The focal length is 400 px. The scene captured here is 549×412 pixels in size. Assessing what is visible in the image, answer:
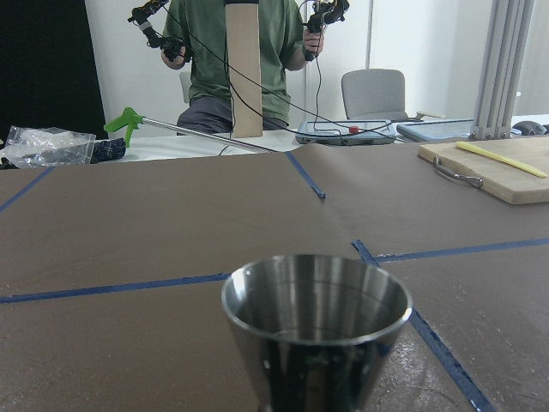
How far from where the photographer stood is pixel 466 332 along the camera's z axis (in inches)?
10.71

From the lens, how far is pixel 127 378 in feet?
0.80

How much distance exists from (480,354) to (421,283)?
0.267 ft

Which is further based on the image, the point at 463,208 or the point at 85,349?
the point at 463,208

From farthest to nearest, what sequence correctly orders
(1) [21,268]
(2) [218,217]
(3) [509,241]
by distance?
1. (2) [218,217]
2. (3) [509,241]
3. (1) [21,268]

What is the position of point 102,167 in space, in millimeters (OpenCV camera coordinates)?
(-286, -67, 663)

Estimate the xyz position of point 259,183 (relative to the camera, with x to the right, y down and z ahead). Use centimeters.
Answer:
(-2.2, -3.6, 57.0)

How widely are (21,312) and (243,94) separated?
1.06 m

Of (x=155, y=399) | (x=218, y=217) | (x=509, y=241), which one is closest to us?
(x=155, y=399)

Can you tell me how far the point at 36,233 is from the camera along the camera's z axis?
435 mm

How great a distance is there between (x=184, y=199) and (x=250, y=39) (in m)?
0.86

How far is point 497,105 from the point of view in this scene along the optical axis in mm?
713

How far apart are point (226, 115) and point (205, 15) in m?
0.37

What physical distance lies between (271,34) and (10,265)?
145.9cm

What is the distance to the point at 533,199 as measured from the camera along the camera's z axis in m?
0.47

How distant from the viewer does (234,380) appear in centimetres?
23.8

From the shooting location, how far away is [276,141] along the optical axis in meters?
1.26

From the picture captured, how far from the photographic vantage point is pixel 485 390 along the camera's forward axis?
0.23 m

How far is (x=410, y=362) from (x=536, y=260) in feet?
0.63

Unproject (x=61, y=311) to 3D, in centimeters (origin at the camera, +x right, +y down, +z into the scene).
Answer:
(-16.4, 7.9, 30.6)

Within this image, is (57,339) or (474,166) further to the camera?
(474,166)

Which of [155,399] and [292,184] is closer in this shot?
[155,399]

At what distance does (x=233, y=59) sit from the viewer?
1227 millimetres
